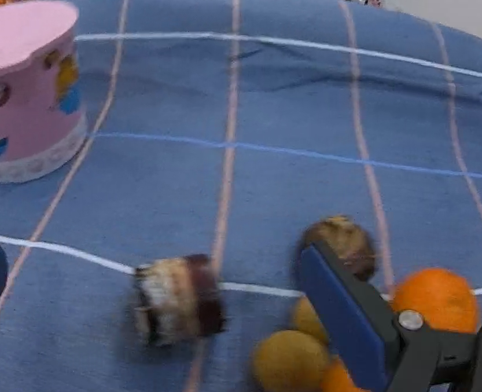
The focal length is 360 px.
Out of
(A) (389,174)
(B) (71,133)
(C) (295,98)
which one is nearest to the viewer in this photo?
(B) (71,133)

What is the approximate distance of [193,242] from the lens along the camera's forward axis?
0.166 meters

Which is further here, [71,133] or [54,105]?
[71,133]

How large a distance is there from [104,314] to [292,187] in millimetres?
117

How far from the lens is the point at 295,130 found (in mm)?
225

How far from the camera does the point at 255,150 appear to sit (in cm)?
21.2

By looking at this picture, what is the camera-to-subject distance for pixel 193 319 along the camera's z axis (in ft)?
0.387

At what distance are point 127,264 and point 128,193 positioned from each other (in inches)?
1.69

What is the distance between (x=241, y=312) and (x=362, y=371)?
76mm

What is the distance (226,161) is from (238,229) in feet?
0.153

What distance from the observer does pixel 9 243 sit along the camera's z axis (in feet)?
0.482

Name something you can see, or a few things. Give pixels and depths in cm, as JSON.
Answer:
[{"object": "cloth", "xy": [278, 108], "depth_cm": 23.4}]

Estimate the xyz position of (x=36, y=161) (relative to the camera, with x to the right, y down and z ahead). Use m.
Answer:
(-0.112, -0.017, 0.171)

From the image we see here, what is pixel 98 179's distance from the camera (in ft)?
0.603

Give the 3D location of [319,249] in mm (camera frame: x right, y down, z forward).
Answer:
(25, 17, 110)

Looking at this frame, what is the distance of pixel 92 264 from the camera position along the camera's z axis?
149mm

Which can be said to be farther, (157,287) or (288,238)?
(288,238)

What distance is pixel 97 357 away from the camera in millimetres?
121
